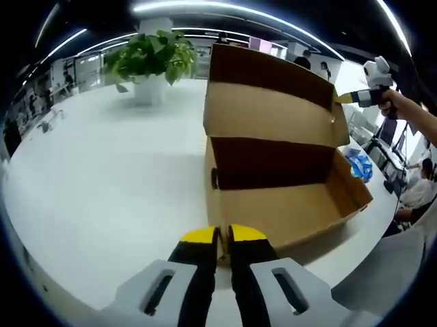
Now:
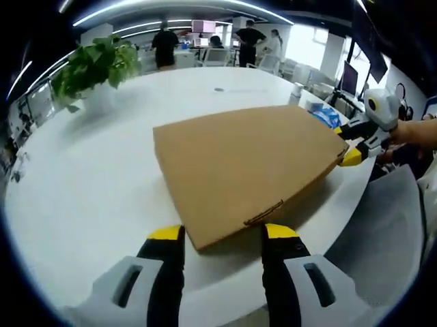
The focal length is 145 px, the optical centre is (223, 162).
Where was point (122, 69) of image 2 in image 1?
[179, 68]
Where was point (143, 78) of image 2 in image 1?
[195, 82]
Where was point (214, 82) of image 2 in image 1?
hidden
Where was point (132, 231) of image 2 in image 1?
[152, 223]
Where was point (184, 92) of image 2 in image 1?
hidden
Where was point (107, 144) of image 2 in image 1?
[149, 134]
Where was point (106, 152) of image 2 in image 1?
[146, 141]
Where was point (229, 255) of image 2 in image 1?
hidden
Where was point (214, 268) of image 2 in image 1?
[220, 280]
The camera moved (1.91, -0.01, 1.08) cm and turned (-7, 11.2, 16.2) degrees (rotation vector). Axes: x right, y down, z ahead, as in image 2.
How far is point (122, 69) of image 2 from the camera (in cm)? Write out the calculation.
Same point in image 1: (179, 68)
Lens distortion: too large to triangulate
Depth ≈ 31.4 cm
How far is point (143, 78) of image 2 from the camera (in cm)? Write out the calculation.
Same point in image 1: (195, 82)
Lens distortion: too large to triangulate
Depth ≈ 69.4 cm
